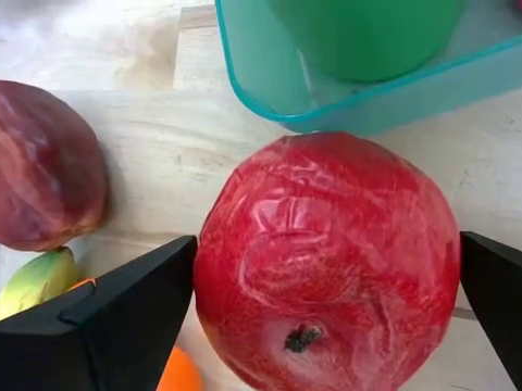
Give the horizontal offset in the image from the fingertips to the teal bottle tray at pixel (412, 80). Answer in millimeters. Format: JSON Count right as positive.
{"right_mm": 15}
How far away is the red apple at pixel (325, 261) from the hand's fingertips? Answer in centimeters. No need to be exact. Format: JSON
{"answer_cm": 4}
